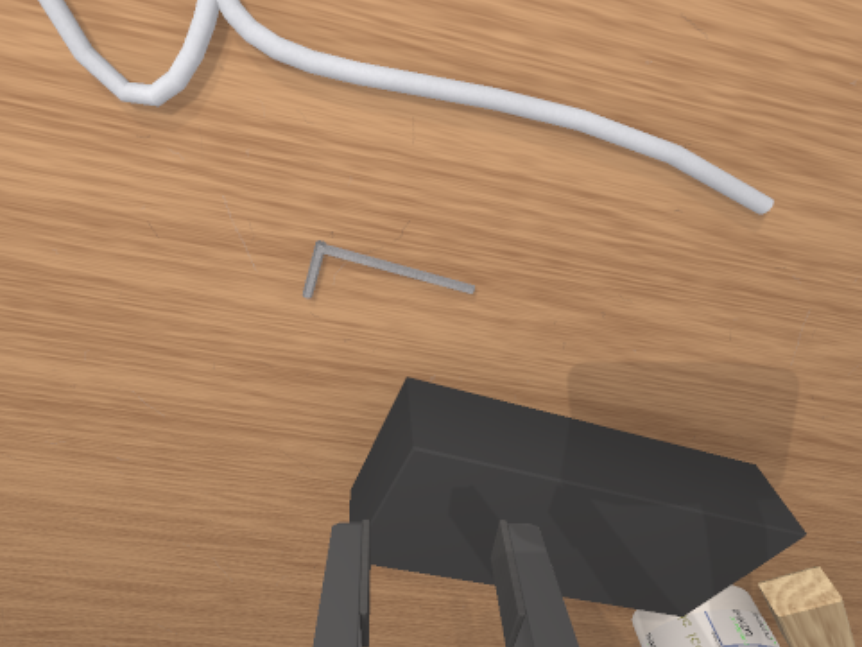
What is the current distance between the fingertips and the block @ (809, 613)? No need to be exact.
~30 cm
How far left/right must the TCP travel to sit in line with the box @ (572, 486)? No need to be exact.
6 cm right
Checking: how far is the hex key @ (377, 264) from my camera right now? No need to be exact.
~16 cm
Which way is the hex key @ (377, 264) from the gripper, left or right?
Left
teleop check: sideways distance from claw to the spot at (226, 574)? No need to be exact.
9 cm left
